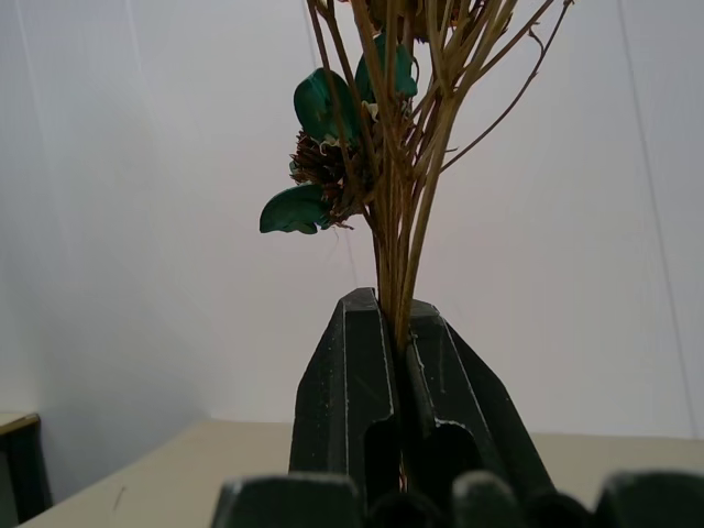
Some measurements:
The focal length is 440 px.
I'd like to know which is nearer the camera: the stems at (410,199) or the spot at (684,121). Answer in JSON.
Answer: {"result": "stems at (410,199)"}
Work out whether the spot at (121,30) or the spot at (266,219) is the more distant one. Answer in JSON.
Answer: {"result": "spot at (121,30)"}
Given 5 cm, is the spot at (386,184) nearer the camera than that? Answer in JSON.
Answer: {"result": false}
